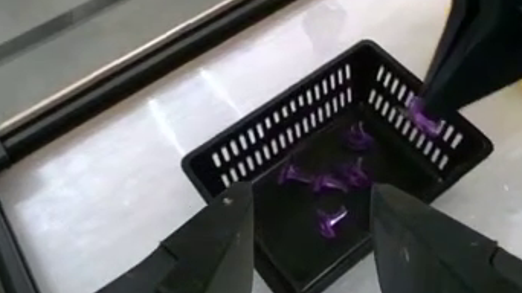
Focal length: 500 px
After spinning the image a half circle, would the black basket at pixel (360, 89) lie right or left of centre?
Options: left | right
left
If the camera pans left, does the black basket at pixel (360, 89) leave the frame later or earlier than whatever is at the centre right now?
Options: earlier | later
earlier
